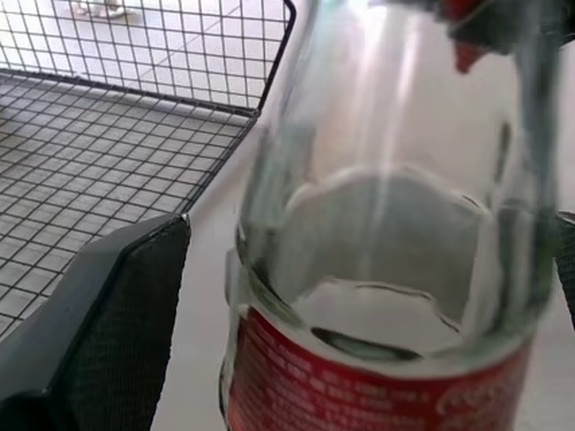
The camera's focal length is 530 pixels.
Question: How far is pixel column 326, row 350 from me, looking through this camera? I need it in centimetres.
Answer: Maybe 6.9 cm.

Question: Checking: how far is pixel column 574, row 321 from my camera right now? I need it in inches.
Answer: Pixel column 574, row 321 sits about 3.3 in away.

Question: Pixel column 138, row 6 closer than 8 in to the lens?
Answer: nope

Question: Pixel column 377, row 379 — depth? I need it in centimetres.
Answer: About 6.6 cm.

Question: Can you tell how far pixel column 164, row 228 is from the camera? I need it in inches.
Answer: 3.5 in, roughly.

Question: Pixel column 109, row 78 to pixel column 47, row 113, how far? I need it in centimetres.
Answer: The distance is about 5.5 cm.

